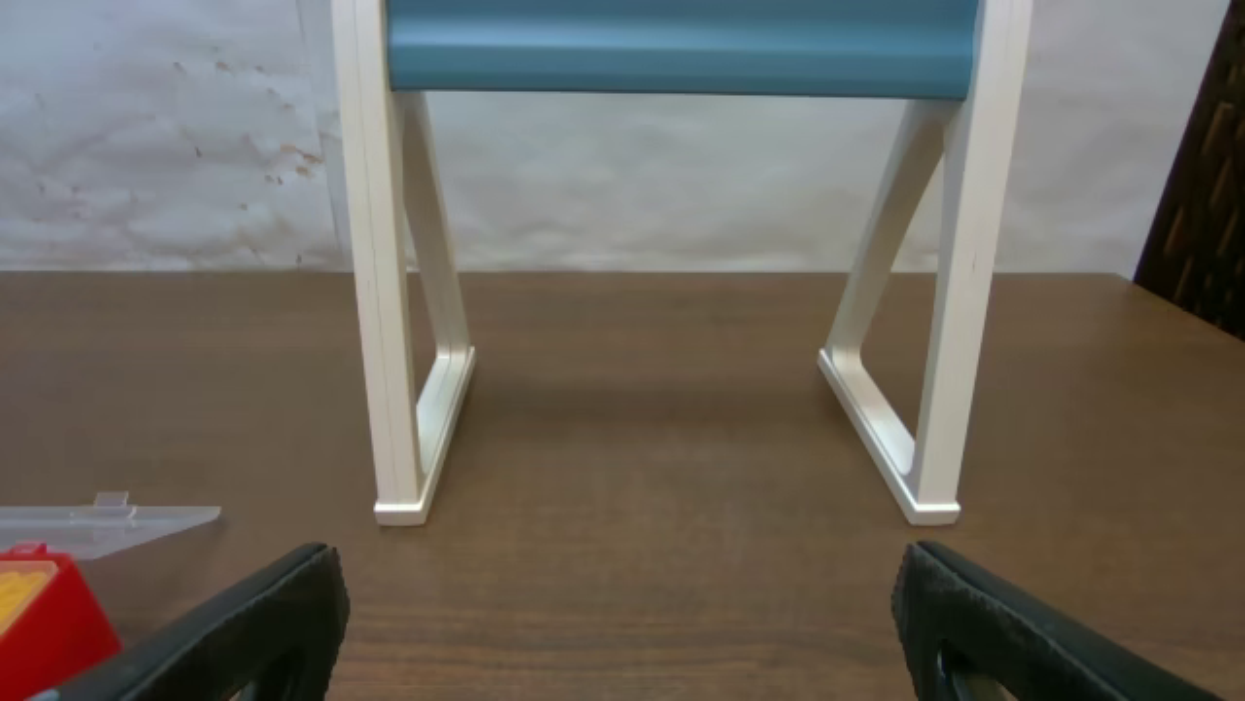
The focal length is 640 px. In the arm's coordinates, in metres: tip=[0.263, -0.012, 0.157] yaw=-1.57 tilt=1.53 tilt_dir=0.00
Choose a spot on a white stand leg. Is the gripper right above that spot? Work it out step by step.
White stand leg: at (969, 127)
Going straight down, the gripper lands: below the picture
Gap right in the picture ≈ 0.147 m
Gap up in the picture ≈ 0.221 m
Picture right, in the arm's axes = (cos(yaw), sin(yaw)) = (cos(-1.57), sin(-1.57)) = (0.001, -1.000)
Picture up, in the arm's axes = (-sin(yaw), cos(yaw)) = (1.000, 0.001)
Move = gap right × picture right + gap up × picture up = 0.147 × (0.001, -1.000) + 0.221 × (1.000, 0.001) = (0.221, -0.147) m
New position = tip + move = (0.263, -0.012) + (0.221, -0.147) = (0.484, -0.159) m
Distance to move = √(0.221² + (-0.147)²) = 0.265 m
Lined up (within 0.02 m)? 0.265 ≥ 0.02, so no
